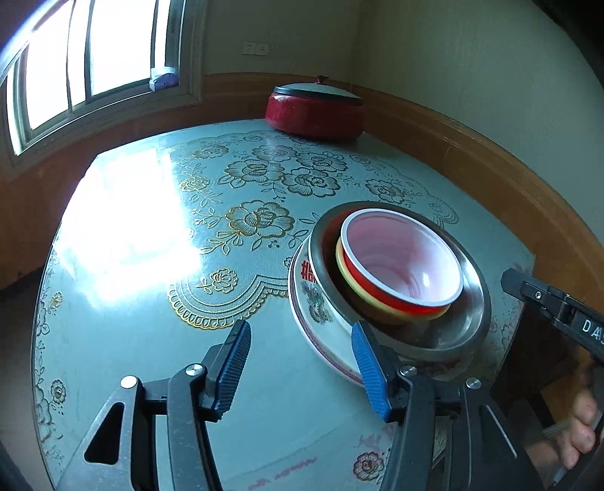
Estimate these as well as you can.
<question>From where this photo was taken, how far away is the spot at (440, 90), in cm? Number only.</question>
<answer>90</answer>
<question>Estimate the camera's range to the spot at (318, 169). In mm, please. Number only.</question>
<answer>477</answer>
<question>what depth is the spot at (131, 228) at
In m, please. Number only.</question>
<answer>0.29</answer>
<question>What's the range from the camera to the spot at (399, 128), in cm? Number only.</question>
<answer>129</answer>
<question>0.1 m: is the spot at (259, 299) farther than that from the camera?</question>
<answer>Yes</answer>
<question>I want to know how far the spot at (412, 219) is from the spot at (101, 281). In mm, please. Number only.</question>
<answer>381</answer>
